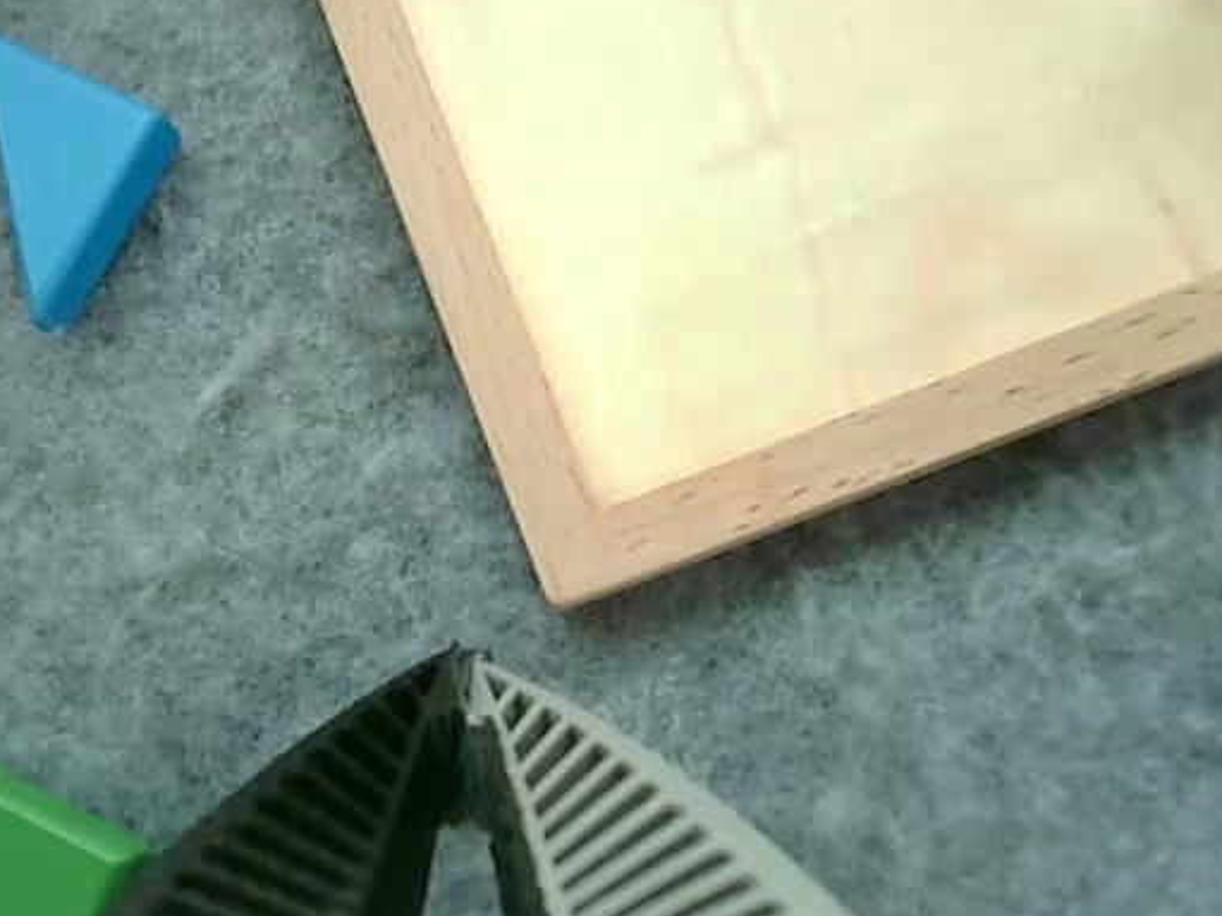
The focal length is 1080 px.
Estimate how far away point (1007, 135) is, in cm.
13.7
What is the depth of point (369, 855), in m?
0.095
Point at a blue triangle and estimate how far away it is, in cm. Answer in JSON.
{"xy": [63, 163], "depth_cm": 15.0}
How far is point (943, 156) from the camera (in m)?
0.138
